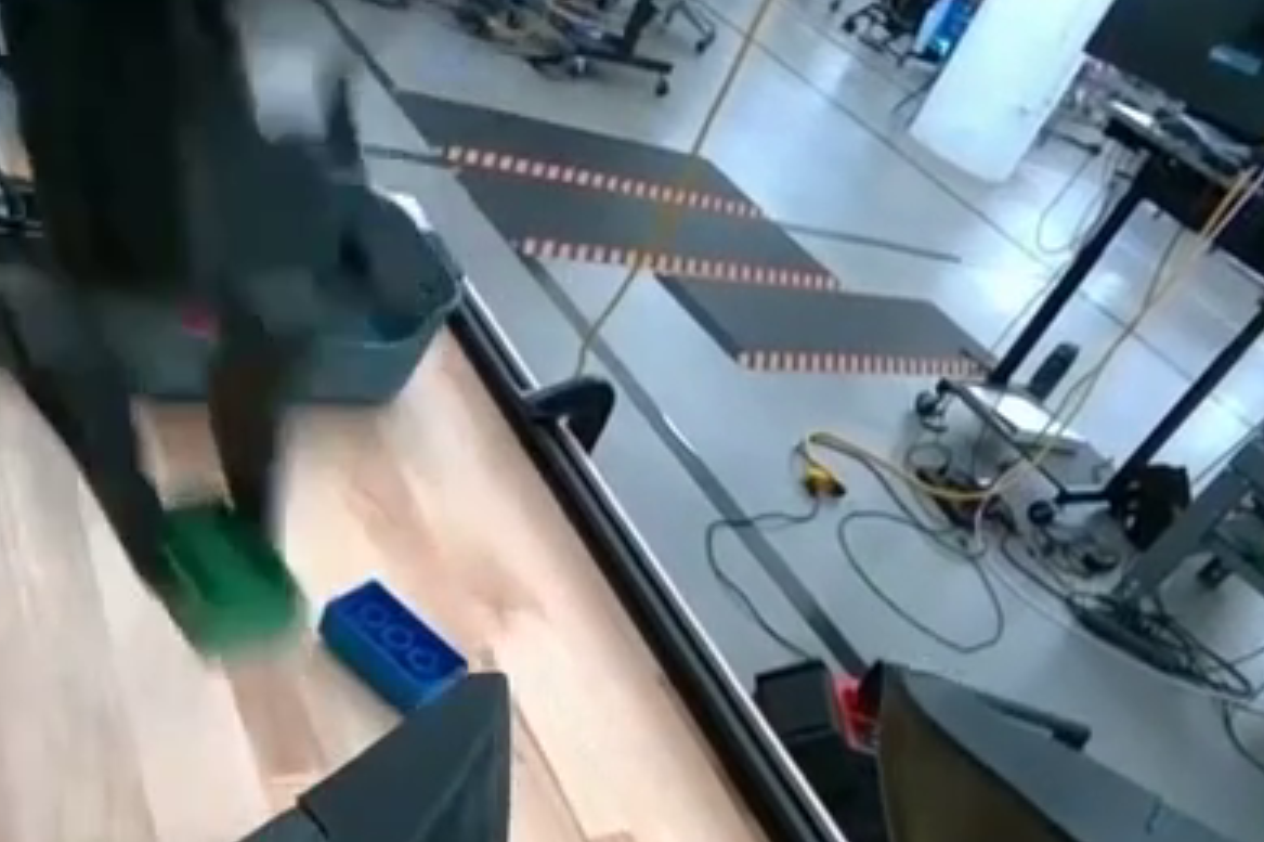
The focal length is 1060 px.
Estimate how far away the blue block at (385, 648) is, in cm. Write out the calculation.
True span ~ 4.0 cm
Edges: (358, 679), (414, 616)
Apparent span = sqrt((414 - 358)**2 + (679 - 616)**2) = 84 px
Distance = focal length * true span / apparent span = 1060 * 4.0 / 84 = 50.5 cm
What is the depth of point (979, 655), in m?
2.571
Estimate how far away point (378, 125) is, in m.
3.638
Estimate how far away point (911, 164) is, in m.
5.833
